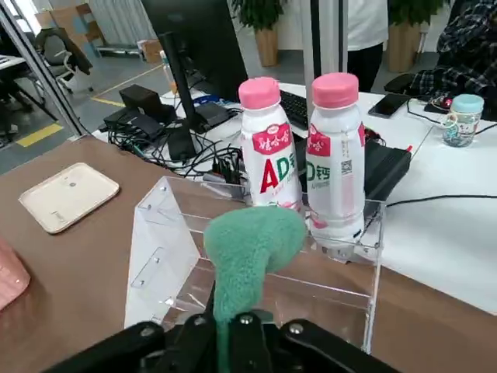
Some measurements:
Compare the pink cap near column 335, row 89 with the bottle near column 268, row 147: which one is closer to the camera?
Answer: the pink cap
will need to grip the pink cap near column 335, row 89, how wide is it
Answer: 37 mm
Where along the depth axis is the soft teal-green cloth near column 252, row 241, counting from the camera?
Answer: 145 mm
